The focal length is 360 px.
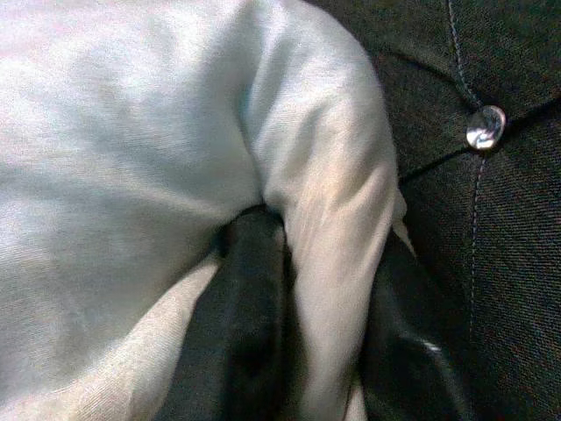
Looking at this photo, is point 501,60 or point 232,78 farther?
point 501,60

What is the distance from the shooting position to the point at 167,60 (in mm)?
74

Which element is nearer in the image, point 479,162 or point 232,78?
point 232,78

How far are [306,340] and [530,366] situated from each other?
0.418 feet

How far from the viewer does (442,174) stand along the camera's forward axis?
0.17 m

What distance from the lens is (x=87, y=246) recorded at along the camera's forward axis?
0.07 meters

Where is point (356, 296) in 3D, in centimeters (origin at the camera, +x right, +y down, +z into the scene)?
(1.3, 1.5, 6.2)

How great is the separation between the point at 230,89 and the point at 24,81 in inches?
1.65

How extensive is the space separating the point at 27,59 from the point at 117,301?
0.05 m

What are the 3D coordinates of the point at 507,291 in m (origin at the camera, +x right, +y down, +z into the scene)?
(0.094, 0.034, 0.149)

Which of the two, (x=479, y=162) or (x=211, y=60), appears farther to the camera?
(x=479, y=162)

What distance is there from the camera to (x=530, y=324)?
14.1cm

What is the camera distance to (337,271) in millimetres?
64

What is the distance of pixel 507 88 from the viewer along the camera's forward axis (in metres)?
0.15

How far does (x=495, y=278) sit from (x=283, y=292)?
128 millimetres

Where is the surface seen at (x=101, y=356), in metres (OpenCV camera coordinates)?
(-0.037, 0.030, 0.073)

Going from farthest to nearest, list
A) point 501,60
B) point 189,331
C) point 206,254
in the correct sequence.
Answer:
1. point 501,60
2. point 206,254
3. point 189,331

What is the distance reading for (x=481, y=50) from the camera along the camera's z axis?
0.501 ft

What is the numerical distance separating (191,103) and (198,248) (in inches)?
1.30

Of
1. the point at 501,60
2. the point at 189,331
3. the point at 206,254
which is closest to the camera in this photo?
the point at 189,331

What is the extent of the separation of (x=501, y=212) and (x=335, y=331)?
0.12m

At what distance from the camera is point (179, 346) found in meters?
0.07

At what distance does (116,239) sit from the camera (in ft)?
0.24
